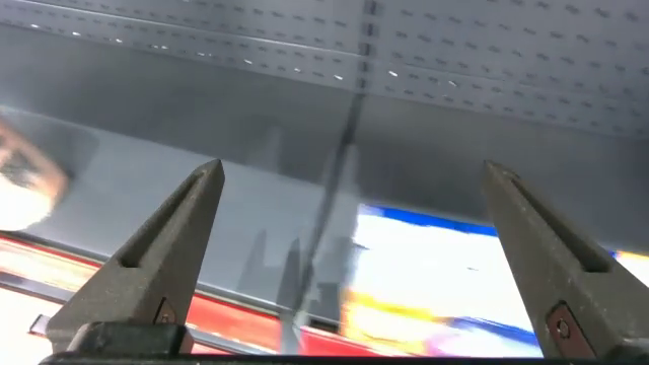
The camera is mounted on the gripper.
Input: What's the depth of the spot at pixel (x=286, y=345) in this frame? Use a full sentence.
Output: The spot at pixel (x=286, y=345) is at a depth of 11.5in.
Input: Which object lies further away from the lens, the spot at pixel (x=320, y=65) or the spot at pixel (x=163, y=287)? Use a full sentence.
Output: Checking the spot at pixel (x=320, y=65) against the spot at pixel (x=163, y=287), the farther from the camera turns out to be the spot at pixel (x=320, y=65).
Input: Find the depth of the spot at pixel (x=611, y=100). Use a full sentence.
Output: The spot at pixel (x=611, y=100) sits 14.9in from the camera.
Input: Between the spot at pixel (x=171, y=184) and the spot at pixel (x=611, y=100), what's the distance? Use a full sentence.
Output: Taking depth into account, the spot at pixel (x=171, y=184) and the spot at pixel (x=611, y=100) are 19.8in apart.
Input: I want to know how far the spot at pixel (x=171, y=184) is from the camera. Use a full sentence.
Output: In camera coordinates, the spot at pixel (x=171, y=184) has a depth of 13.9in.
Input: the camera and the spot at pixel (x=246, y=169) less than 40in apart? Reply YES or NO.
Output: YES
